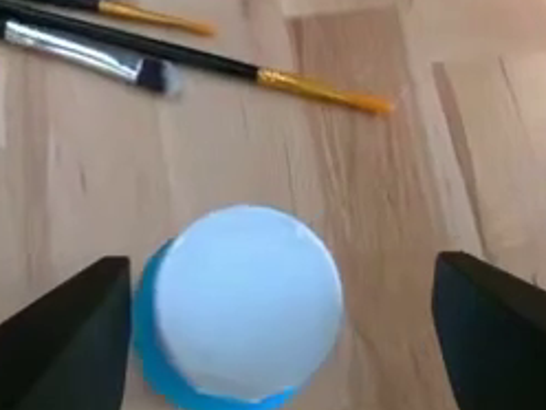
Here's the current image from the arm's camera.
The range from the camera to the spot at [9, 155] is one hundred ninety-eight millimetres.
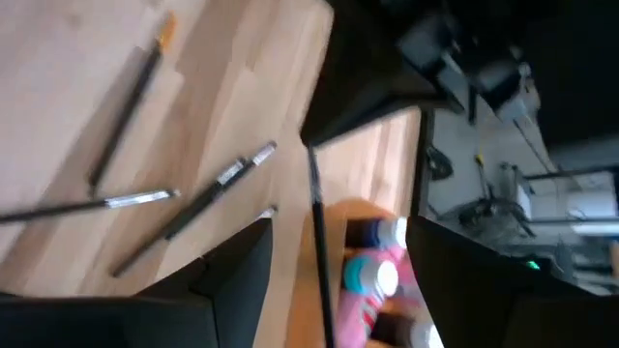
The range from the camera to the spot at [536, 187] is three thousand two hundred fifty-six millimetres.
